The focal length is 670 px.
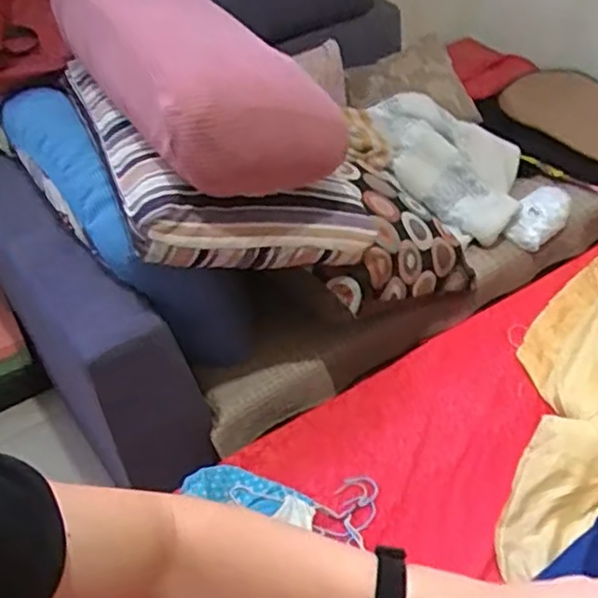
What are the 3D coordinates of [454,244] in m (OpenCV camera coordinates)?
(0.376, -0.131, 1.674)

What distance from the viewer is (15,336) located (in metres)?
1.998

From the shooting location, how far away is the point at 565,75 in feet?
7.699

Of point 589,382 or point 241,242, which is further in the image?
point 589,382

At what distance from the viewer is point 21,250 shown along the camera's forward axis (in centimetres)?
153.3

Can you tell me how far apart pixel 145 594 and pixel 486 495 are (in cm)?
102.1

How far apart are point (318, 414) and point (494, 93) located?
162.9 cm

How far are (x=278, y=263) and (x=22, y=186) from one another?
2.282ft

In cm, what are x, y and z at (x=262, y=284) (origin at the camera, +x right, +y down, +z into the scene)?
(-8.1, -3.1, 148.5)

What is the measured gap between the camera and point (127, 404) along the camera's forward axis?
1.420m

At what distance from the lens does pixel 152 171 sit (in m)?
1.186

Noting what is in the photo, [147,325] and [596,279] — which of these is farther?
[596,279]

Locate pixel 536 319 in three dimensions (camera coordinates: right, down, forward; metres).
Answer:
(0.557, 0.049, 1.607)

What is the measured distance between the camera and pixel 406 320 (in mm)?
1724

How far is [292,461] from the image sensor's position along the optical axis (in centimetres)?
133.5

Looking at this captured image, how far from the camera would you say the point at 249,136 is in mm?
1097

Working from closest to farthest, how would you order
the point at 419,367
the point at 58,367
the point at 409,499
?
1. the point at 409,499
2. the point at 419,367
3. the point at 58,367

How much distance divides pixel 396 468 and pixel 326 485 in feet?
0.472

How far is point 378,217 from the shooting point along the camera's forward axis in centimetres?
147.8

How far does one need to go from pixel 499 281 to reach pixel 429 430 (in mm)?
691

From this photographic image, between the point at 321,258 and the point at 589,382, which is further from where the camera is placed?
the point at 589,382

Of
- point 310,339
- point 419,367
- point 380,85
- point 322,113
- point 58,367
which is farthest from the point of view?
point 380,85

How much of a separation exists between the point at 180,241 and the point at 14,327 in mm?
1054
